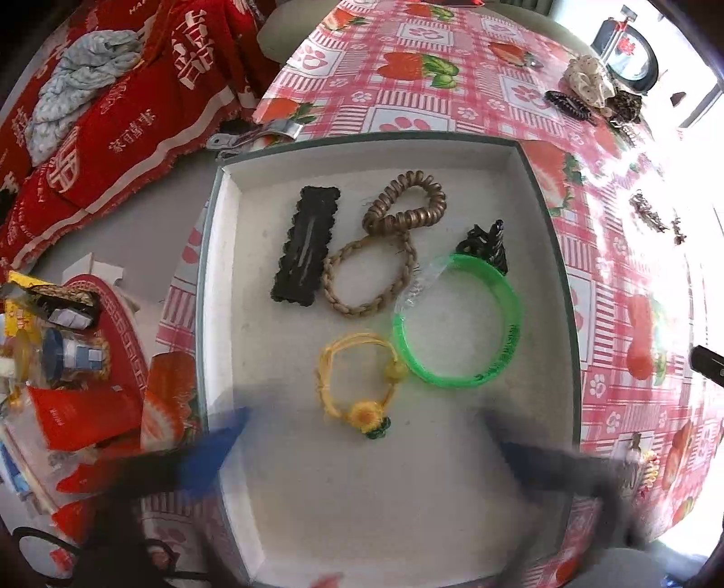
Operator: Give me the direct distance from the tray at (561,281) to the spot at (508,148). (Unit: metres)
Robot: Just about 0.099 metres.
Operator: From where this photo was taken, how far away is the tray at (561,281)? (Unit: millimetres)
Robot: 132 millimetres, roughly.
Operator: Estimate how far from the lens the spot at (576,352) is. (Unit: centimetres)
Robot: 12.1 centimetres or so.
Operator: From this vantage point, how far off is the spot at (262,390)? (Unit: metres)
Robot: Roughly 0.156 metres from the viewpoint.
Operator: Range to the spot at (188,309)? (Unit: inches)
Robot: Roughly 6.5 inches from the viewpoint.
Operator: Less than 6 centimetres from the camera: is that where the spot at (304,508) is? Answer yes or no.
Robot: No.
